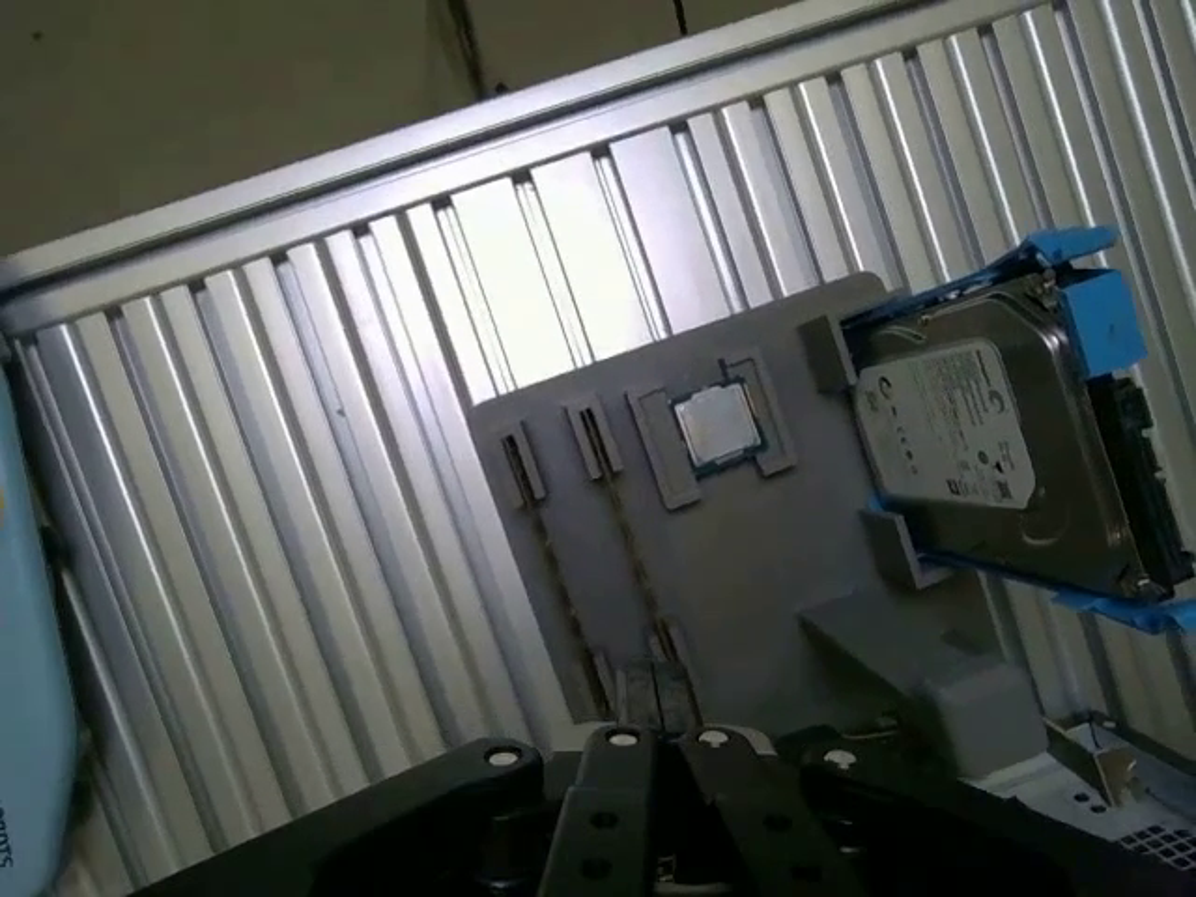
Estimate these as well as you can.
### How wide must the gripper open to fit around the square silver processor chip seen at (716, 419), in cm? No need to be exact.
The square silver processor chip seen at (716, 419): about 3 centimeters.

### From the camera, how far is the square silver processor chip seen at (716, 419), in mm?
It's about 334 millimeters away.

